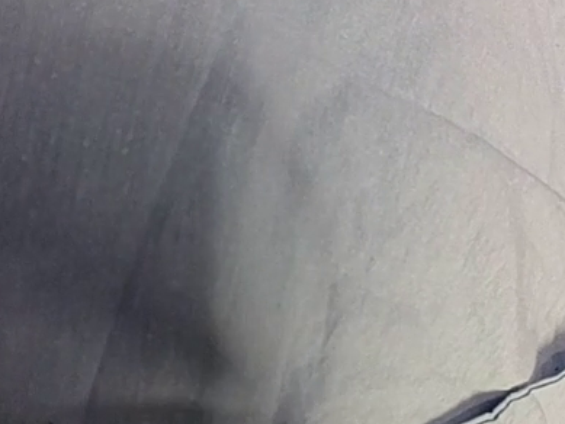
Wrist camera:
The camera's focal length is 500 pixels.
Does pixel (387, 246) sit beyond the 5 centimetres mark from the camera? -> Yes.
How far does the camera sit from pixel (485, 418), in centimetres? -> 18.6
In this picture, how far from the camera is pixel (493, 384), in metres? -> 0.182
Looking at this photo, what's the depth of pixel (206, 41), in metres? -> 0.081
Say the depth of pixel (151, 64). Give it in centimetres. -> 7.6
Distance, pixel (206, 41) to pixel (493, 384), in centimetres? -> 17.1
